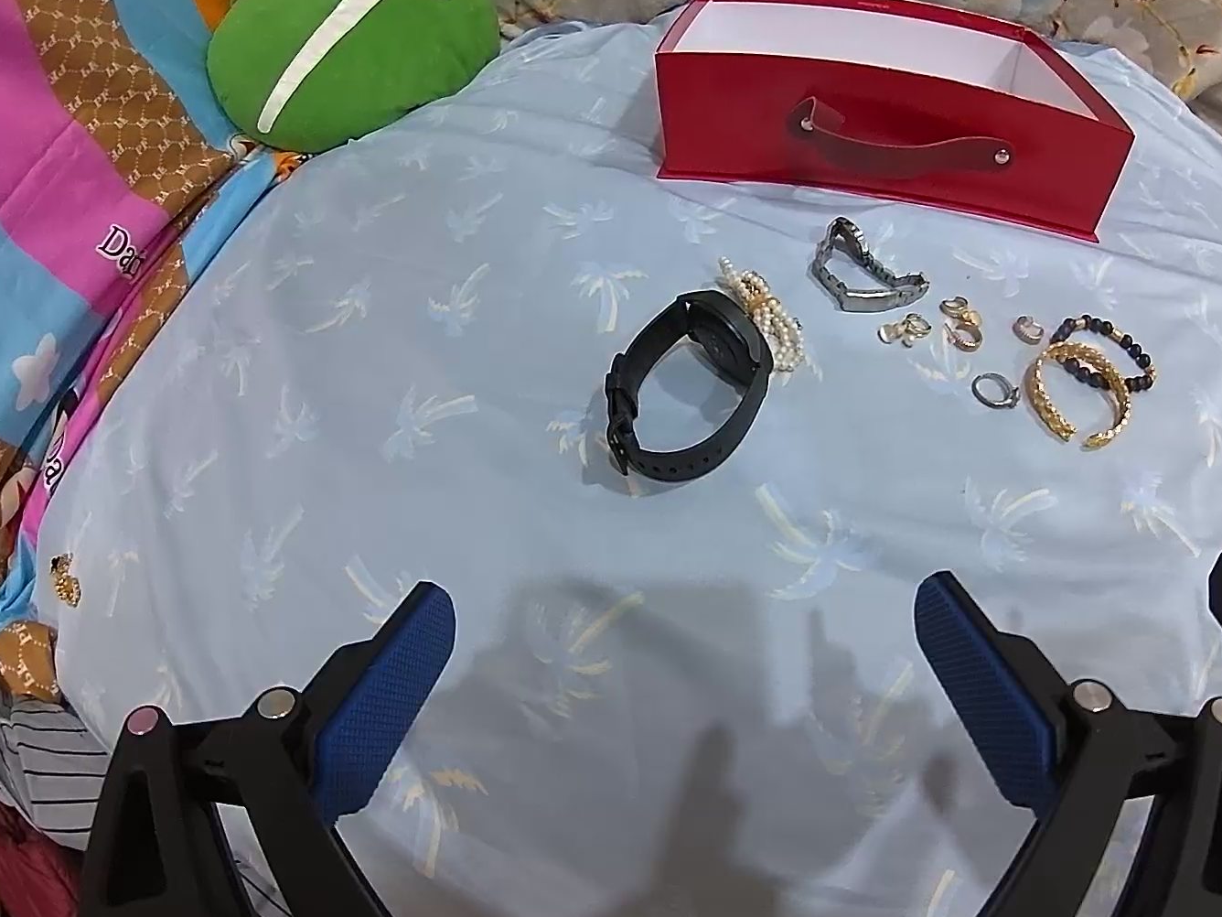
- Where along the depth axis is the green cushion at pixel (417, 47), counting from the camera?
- 19.5 in
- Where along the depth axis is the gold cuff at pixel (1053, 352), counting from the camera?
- 9.8 in
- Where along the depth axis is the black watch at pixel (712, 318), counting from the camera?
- 9.0 in
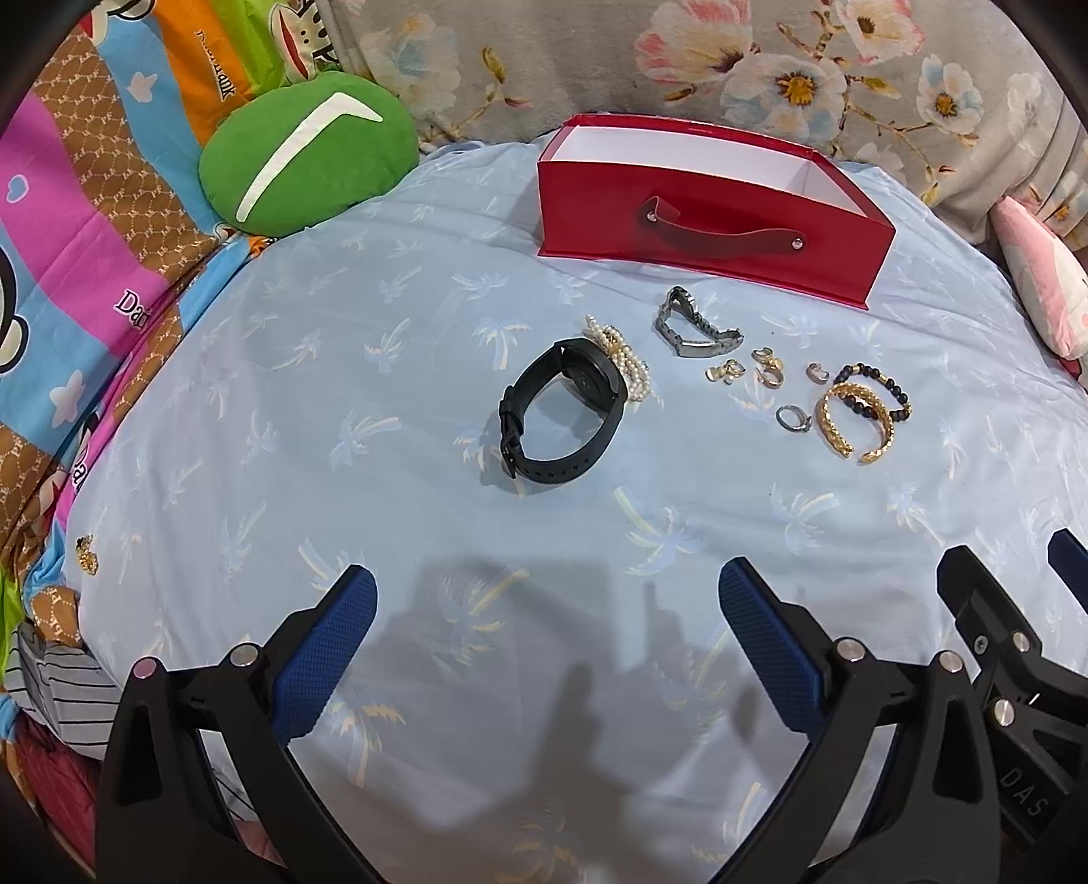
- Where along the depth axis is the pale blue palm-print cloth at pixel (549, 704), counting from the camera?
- 6.1 in
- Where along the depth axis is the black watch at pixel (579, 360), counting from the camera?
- 8.8 in
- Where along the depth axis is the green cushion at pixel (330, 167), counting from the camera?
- 18.3 in
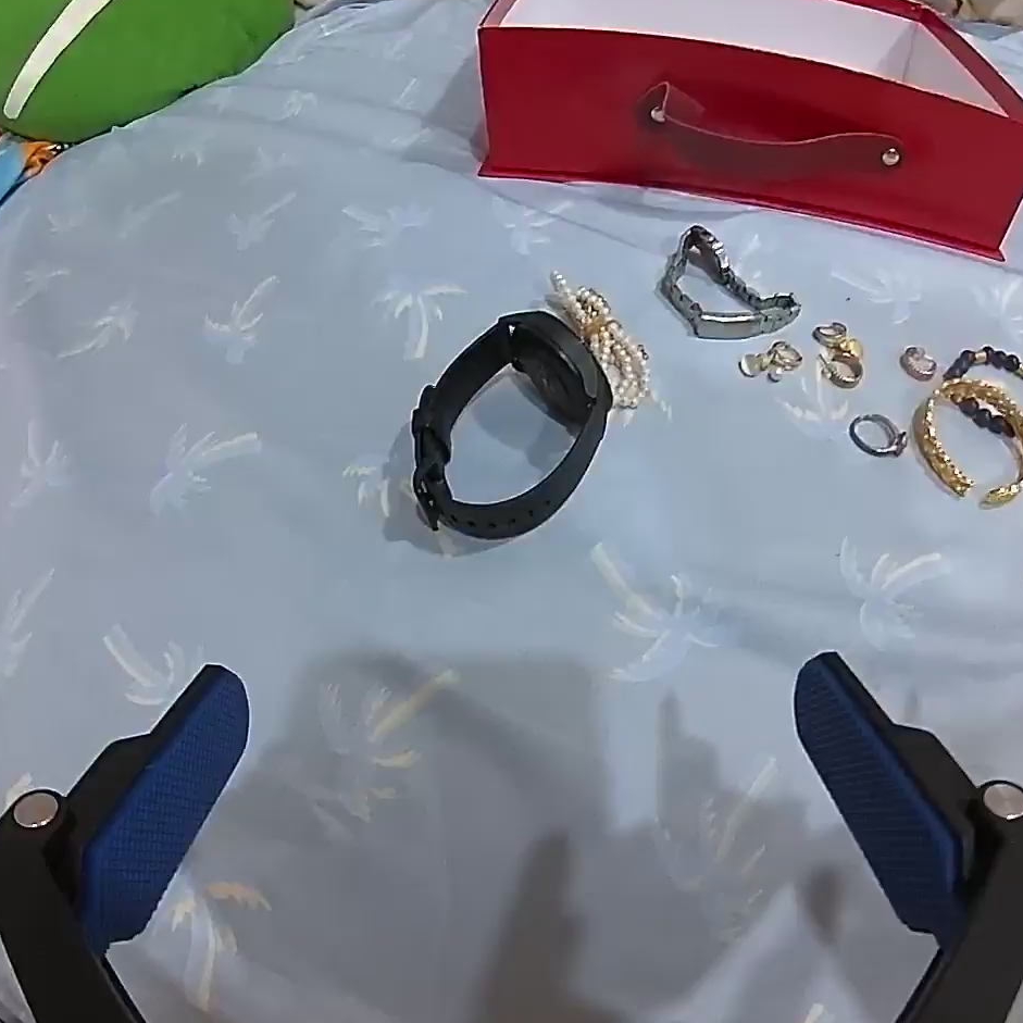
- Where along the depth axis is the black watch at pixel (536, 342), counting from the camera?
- 9.0 in
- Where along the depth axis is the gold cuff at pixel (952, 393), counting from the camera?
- 9.8 in
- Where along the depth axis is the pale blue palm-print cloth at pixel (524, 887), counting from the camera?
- 6.3 in
